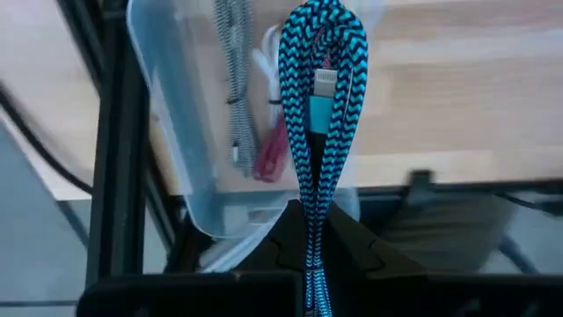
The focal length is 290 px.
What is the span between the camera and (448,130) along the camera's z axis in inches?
11.08

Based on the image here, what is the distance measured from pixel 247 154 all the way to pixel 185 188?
0.074 m

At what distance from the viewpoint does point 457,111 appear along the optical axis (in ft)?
0.885

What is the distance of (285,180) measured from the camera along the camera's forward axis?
0.980 ft

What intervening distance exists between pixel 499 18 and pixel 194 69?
0.835 ft

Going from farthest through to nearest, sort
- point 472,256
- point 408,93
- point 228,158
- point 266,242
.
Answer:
point 472,256 → point 228,158 → point 408,93 → point 266,242

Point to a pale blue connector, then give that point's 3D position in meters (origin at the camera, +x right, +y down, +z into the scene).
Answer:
(321, 85), at (0.011, -0.022, 0.083)

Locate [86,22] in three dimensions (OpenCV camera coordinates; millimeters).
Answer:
(-158, -111, 226)

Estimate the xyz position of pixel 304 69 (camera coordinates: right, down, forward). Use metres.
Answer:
(0.006, -0.027, 0.082)

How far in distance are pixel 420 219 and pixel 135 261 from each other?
32.0 cm

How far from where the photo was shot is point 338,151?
0.281 feet

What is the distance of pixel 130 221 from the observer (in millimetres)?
156

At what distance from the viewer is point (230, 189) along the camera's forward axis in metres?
0.304

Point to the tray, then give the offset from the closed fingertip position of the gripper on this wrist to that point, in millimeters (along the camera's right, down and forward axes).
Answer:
[167,114], offset (-98, -54, 104)

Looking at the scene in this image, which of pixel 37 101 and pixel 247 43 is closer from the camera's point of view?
pixel 247 43

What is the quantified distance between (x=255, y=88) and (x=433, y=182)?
22.0 cm

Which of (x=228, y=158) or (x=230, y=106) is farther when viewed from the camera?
(x=228, y=158)

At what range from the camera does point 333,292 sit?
79 mm

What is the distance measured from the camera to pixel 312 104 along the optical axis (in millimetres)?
85
